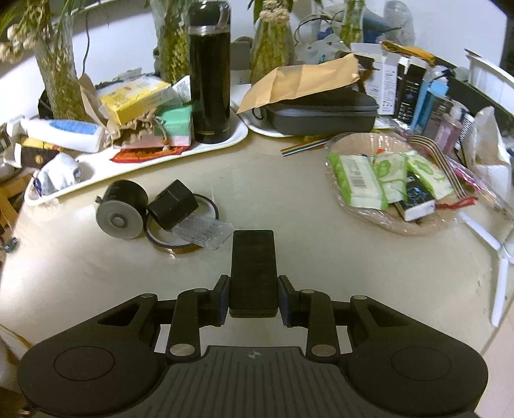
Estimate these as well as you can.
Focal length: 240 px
<question>Was the camera aimed too far right to have the small black cube at (173, 209) centred?</question>
<answer>Yes.</answer>
<question>If the tall black flask should be pushed toward the black roller, do the fingers go on its right or left side in the camera image?</question>
<answer>Right.</answer>
<question>Rotate the picture 90 degrees clockwise: which edge, top or bottom, is the black roller now closer to?</question>
<answer>Top.</answer>
